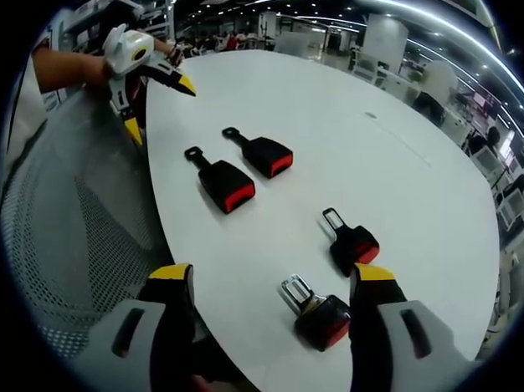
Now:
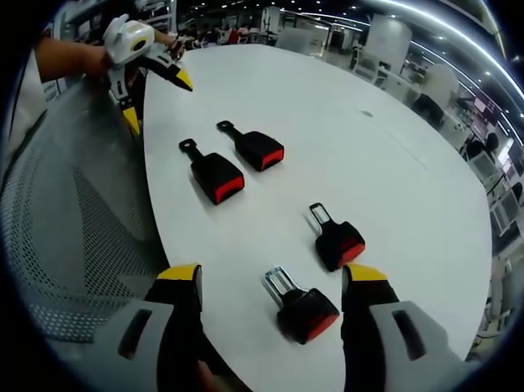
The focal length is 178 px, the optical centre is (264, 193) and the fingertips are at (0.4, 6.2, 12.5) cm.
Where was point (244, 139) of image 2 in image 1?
[251, 145]
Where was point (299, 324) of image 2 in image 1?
[318, 331]
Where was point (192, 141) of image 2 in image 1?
[197, 149]
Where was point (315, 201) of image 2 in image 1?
[327, 207]
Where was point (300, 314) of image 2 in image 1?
[318, 321]
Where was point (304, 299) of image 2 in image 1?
[322, 306]
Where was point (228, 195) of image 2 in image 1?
[238, 203]
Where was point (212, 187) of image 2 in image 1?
[221, 196]
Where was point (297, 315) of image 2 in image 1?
[315, 322]
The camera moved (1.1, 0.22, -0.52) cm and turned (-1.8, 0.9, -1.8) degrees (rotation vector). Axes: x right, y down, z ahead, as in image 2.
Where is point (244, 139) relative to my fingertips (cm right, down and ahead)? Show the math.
Match in image 1: (251, 145)
Lens distortion: small
Corrected for the turn = (251, 145) rotated by (1.8, -0.9, 1.8) degrees = (250, 138)
Shift in x = 250 - 244 = 6 px, too small to triangulate
Depth ≈ 27.4 cm
Right of the camera ≈ -3.1 cm
Down from the camera ≈ -8.7 cm
From the fingertips = (right, down, depth) - fingertips = (-3.1, -8.7, 27.4) - (0.4, 6.2, 12.5) = (-3.5, -14.9, 14.9) cm
Between the fingers? no
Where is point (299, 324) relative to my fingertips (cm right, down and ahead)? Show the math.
Match in image 1: (318, 331)
Lens distortion: too large to triangulate
Depth ≈ 12.6 cm
Right of the camera ≈ 3.2 cm
Down from the camera ≈ 11.8 cm
From the fingertips = (right, down, depth) - fingertips = (3.2, 11.8, 12.6) - (0.4, 6.2, 12.5) = (2.8, 5.6, 0.1) cm
Between the fingers? no
